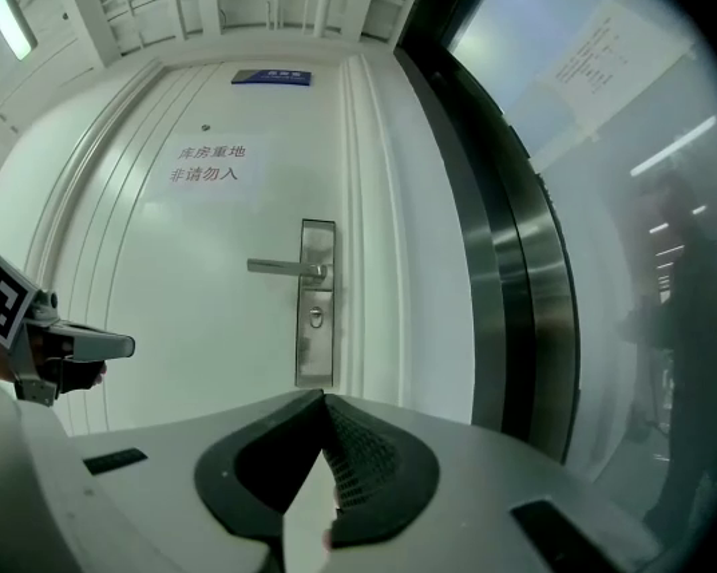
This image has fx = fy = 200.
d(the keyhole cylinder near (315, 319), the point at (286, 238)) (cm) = 17
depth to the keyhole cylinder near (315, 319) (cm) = 36
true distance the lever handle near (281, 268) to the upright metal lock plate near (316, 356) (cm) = 17
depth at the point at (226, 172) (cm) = 38
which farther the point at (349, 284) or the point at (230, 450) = point at (349, 284)
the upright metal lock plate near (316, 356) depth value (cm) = 35
